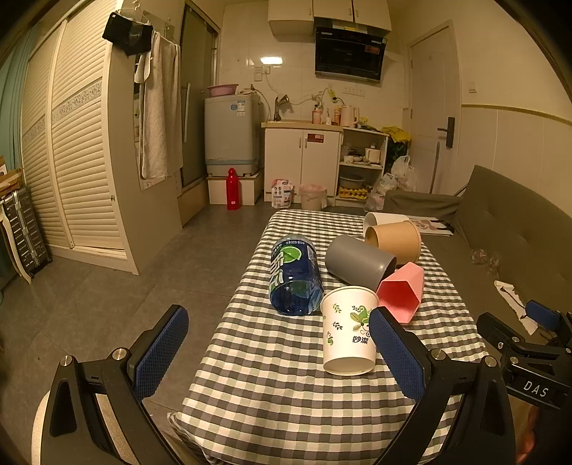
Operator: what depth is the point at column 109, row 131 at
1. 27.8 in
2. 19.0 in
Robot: 1
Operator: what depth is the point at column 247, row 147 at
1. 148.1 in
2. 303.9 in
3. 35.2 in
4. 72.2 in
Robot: 4
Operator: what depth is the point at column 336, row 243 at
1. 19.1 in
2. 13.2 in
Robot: 2
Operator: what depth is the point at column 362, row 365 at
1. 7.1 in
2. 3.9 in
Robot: 1
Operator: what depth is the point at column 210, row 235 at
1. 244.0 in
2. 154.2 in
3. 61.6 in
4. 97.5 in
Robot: 3
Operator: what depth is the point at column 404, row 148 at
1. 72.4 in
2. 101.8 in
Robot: 1
